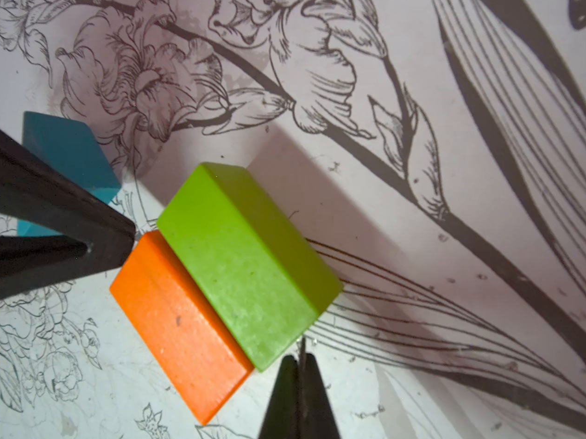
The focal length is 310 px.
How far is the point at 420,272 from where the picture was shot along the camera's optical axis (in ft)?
0.360

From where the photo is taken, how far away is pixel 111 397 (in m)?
0.170

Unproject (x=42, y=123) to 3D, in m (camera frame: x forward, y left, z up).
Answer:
(0.142, 0.115, 0.041)

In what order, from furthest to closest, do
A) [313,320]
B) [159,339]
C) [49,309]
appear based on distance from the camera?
[49,309]
[159,339]
[313,320]

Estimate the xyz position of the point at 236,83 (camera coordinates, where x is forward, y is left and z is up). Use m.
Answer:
(0.131, 0.024, 0.055)

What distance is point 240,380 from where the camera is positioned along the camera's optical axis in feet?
0.345

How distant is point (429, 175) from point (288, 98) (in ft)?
0.198

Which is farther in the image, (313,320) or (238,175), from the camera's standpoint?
(238,175)

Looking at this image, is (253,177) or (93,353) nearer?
(253,177)

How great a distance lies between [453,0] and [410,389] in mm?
125

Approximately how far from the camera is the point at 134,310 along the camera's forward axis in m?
0.120

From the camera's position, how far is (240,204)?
0.346ft

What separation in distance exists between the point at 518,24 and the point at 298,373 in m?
0.119

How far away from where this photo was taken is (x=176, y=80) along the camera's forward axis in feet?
0.467

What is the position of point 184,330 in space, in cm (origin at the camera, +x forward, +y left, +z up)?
(11.2, 3.7, -3.5)

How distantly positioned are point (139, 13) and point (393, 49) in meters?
0.124

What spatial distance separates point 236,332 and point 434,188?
0.080 meters

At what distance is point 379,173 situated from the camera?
11.2 centimetres

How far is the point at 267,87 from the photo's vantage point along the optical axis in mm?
126

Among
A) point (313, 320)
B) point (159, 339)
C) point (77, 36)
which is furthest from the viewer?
point (77, 36)

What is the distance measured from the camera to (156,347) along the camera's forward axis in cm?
11.7

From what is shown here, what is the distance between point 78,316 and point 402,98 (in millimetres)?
192
